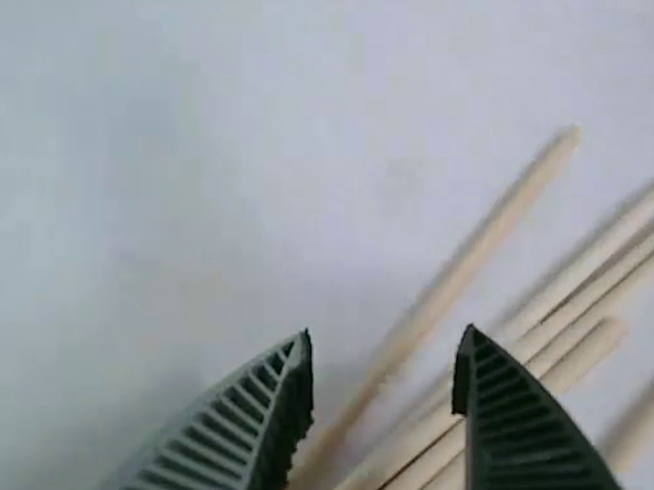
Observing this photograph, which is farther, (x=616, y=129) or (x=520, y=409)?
(x=616, y=129)

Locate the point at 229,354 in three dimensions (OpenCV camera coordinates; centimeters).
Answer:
(-2.6, 3.0, 15.8)

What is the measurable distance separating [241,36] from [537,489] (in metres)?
0.169

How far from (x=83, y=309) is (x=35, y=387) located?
24 mm

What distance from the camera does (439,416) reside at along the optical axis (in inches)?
5.76

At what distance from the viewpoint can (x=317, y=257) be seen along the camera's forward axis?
16.6cm

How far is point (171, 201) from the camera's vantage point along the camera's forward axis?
0.179 metres

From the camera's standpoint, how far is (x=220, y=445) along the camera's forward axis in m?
0.093

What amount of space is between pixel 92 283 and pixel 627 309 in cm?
14.8

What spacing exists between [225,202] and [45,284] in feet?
0.187

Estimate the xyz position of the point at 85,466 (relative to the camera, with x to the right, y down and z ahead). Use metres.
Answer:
(-0.061, 0.056, 0.151)

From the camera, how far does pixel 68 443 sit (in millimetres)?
154

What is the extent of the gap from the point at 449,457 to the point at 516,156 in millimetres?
87

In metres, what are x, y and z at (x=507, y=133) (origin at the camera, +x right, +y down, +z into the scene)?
(0.055, -0.034, 0.174)

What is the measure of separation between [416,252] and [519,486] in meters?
0.087

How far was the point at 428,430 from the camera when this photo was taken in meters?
0.145

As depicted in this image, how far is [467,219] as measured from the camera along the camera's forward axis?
0.164m

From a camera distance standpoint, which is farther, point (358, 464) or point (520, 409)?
point (358, 464)

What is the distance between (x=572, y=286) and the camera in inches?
6.06

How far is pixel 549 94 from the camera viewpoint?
0.177m

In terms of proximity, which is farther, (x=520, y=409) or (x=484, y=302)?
(x=484, y=302)
